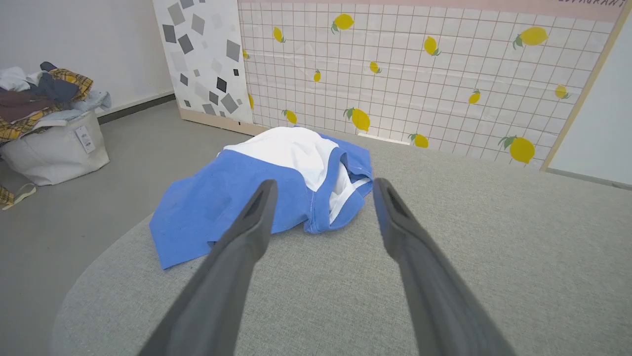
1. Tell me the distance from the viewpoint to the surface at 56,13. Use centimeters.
about 114.7 centimeters
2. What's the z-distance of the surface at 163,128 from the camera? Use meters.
about 1.483 meters
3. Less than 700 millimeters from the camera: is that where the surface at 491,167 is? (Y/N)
Y
